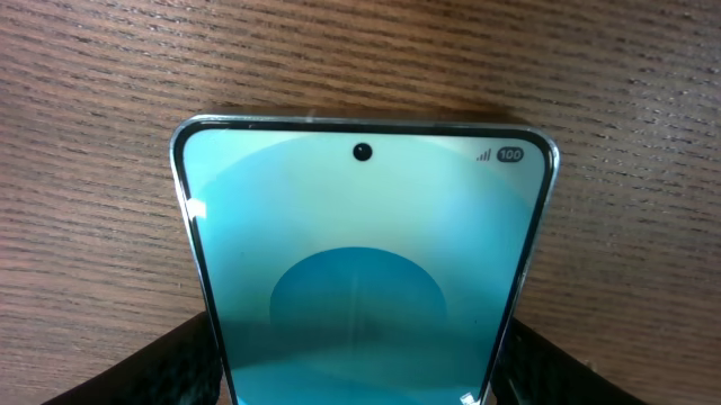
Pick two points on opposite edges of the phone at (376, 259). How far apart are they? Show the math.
True span ~ 6.8 cm
Opposite edges: (195, 259), (527, 259)
Span in the image = 527 - 195 = 332 px
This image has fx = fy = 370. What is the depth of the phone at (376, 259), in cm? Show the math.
Depth = focal length * true span / span in the image = 370 * 6.8 / 332 = 7.6 cm
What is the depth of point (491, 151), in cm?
6.4
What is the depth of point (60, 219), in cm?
8.3
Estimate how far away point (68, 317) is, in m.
0.097
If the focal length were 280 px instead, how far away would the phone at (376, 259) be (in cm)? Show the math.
Depth = focal length * true span / span in the image = 280 * 6.8 / 332 = 5.7 cm
